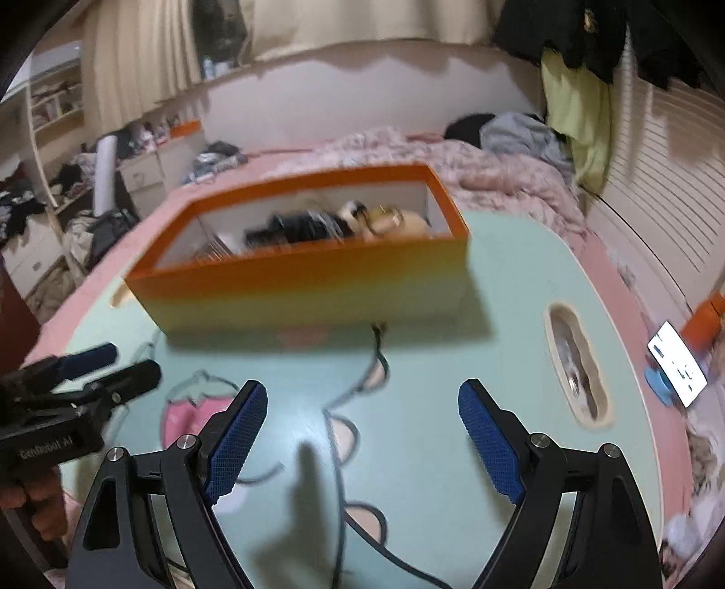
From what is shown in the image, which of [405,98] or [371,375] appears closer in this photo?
[371,375]

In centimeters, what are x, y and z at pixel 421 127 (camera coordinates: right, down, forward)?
(26.9, -82.7, 104.5)

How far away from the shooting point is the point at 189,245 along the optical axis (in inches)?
9.43

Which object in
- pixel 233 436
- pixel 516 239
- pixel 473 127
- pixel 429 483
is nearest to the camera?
pixel 233 436

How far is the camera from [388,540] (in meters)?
0.093

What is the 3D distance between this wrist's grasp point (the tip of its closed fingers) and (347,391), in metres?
0.028

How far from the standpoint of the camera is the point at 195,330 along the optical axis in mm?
198

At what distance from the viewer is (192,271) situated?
153 millimetres

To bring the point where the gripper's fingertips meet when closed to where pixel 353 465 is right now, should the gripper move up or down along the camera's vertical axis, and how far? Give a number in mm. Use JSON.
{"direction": "down", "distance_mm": 39}

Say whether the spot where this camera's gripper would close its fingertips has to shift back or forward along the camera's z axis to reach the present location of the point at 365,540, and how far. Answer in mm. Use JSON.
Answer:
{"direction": "back", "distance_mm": 33}

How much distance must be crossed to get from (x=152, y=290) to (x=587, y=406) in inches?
12.16

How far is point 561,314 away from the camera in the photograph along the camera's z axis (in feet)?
0.586

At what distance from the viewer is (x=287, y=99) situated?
3.273 ft

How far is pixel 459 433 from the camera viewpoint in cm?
12.9

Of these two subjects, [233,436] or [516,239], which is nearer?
[233,436]

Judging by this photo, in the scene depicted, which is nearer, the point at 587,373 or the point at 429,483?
the point at 429,483

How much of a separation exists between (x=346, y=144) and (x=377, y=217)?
0.967m

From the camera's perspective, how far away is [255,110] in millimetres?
1020

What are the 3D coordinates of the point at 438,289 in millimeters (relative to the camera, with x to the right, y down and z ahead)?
(46, -13, 164)

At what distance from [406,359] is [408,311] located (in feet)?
0.107

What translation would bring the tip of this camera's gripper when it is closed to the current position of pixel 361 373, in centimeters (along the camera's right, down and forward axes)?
(-0.1, 0.0, 3.3)

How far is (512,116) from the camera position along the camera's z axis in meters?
0.781

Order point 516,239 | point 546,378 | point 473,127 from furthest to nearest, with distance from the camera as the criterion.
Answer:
point 473,127
point 516,239
point 546,378

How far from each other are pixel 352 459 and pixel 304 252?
0.109 m

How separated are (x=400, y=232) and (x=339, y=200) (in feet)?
0.254

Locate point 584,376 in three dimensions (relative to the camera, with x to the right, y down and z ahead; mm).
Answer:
(159, 47, 150)

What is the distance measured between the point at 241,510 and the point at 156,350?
15.6 cm
